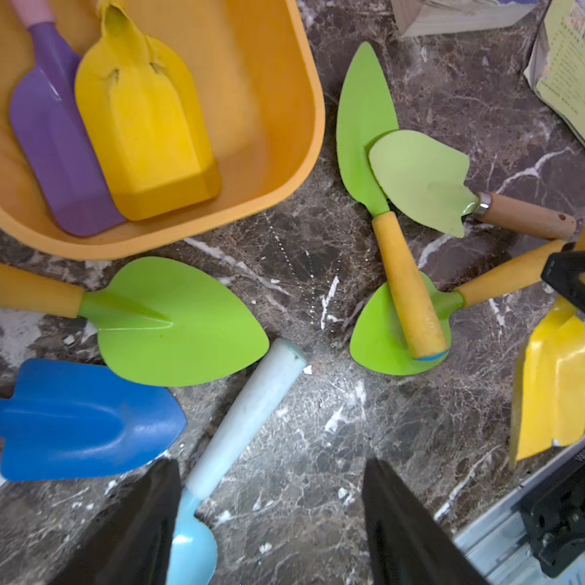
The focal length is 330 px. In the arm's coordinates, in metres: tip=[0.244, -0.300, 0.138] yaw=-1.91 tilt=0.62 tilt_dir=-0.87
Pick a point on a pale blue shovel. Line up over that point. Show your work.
Pale blue shovel: pixel (227, 439)
Where the gripper would land: (206, 384)
Gap right in the image ~ 0.010 m
Gap up in the image ~ -0.029 m
Image right, in the arm's axes = (cos(yaw), sin(yaw)) = (cos(-1.91), sin(-1.91)) = (-0.333, -0.943)
Image up, in the arm's axes = (-sin(yaw), cos(yaw)) = (0.943, -0.333)
Move = gap right * image right + gap up * image up = 0.010 * (-0.333, -0.943) + (-0.029) * (0.943, -0.333) = (-0.031, 0.000) m
Target = tip + move = (0.244, -0.300) + (-0.031, 0.000) = (0.213, -0.300) m
Distance to move = sqrt((-0.031)**2 + 0.000**2) = 0.031 m
Lined up already (within 0.02 m)? 0.031 >= 0.02, so no
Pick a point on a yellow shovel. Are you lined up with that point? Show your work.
Yellow shovel: pixel (136, 92)
Where the gripper would land: (206, 384)
Gap right in the image ~ -0.044 m
Gap up in the image ~ 0.154 m
Image right, in the arm's axes = (cos(yaw), sin(yaw)) = (cos(-1.91), sin(-1.91)) = (-0.333, -0.943)
Image up, in the arm's axes = (-sin(yaw), cos(yaw)) = (0.943, -0.333)
Move = gap right * image right + gap up * image up = -0.044 * (-0.333, -0.943) + 0.154 * (0.943, -0.333) = (0.160, -0.010) m
Target = tip + move = (0.244, -0.300) + (0.160, -0.010) = (0.404, -0.310) m
Distance to move = sqrt(0.160**2 + (-0.010)**2) = 0.160 m
Lined up (within 0.02 m)? 0.160 >= 0.02, so no
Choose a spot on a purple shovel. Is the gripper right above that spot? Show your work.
Purple shovel: pixel (48, 126)
Where the gripper would land: (206, 384)
Gap right in the image ~ -0.088 m
Gap up in the image ~ 0.140 m
Image right, in the arm's axes = (cos(yaw), sin(yaw)) = (cos(-1.91), sin(-1.91)) = (-0.333, -0.943)
Image up, in the arm's axes = (-sin(yaw), cos(yaw)) = (0.943, -0.333)
Move = gap right * image right + gap up * image up = -0.088 * (-0.333, -0.943) + 0.140 * (0.943, -0.333) = (0.161, 0.036) m
Target = tip + move = (0.244, -0.300) + (0.161, 0.036) = (0.405, -0.264) m
Distance to move = sqrt(0.161**2 + 0.036**2) = 0.165 m
Lined up (within 0.02 m)? 0.165 >= 0.02, so no
